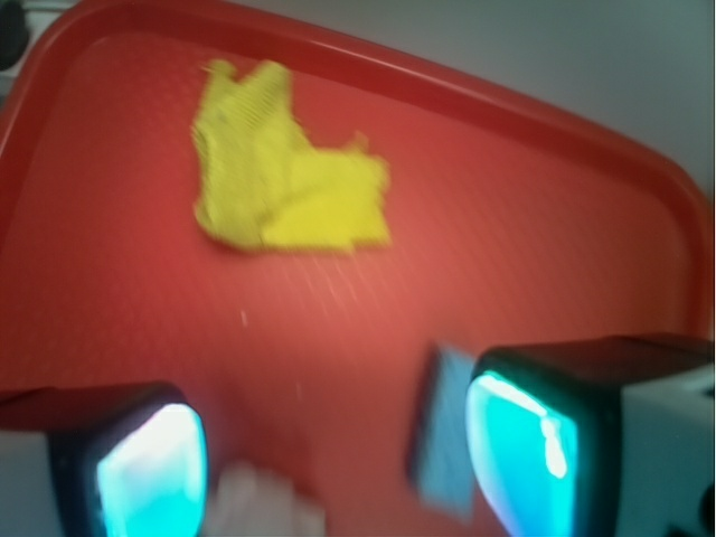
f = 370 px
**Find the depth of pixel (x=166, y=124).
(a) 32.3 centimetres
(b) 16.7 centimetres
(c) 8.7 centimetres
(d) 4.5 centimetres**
(b) 16.7 centimetres

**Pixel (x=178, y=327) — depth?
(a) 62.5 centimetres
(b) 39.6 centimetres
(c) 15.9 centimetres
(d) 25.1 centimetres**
(c) 15.9 centimetres

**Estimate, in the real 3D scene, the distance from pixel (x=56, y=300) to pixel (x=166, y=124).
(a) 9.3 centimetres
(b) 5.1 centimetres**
(a) 9.3 centimetres

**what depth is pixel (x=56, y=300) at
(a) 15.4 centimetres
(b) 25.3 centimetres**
(a) 15.4 centimetres

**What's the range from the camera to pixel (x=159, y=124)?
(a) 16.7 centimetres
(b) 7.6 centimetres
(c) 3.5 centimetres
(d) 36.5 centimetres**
(a) 16.7 centimetres

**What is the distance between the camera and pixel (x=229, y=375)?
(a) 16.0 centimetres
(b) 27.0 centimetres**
(a) 16.0 centimetres

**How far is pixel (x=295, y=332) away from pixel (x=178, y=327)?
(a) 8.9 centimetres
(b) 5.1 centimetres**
(b) 5.1 centimetres

